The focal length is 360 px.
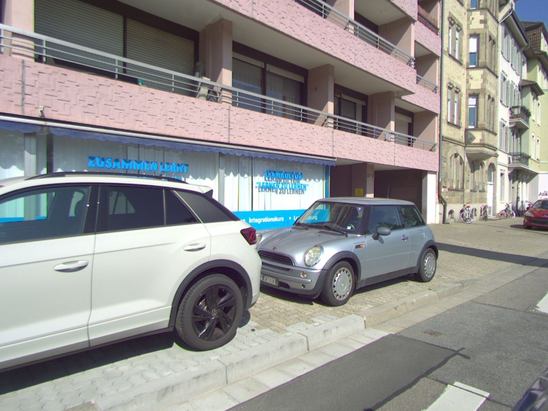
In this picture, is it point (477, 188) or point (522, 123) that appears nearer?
point (477, 188)

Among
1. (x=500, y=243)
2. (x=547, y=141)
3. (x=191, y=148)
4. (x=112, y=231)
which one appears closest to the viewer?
(x=112, y=231)

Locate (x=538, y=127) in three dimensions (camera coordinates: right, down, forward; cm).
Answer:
(2394, -686, 3323)

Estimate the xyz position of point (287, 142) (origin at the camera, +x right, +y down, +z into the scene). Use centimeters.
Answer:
(38, -175, 1037)

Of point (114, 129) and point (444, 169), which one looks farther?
point (444, 169)

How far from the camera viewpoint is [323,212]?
18.7 feet

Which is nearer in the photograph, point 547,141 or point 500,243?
point 500,243

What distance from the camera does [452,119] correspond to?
19.7 metres

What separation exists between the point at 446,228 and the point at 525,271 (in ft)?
26.4

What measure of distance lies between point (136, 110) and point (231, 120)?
97.2 inches

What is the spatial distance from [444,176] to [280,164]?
38.3 ft

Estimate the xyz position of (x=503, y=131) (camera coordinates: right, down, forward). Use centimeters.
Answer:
(1667, -521, 2653)

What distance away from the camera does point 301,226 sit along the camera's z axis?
18.7 ft

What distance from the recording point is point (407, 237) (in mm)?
5856

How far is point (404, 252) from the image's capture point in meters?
5.76

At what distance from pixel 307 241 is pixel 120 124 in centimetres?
456

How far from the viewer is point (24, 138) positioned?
10191 mm

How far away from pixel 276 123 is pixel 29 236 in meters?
8.19

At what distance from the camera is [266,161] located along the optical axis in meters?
10.2

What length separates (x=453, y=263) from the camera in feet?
27.3

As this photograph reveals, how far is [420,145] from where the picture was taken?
18.7 metres

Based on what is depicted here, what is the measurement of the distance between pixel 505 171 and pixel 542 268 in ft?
76.9

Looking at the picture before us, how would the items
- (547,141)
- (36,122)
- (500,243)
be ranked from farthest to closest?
(547,141), (500,243), (36,122)
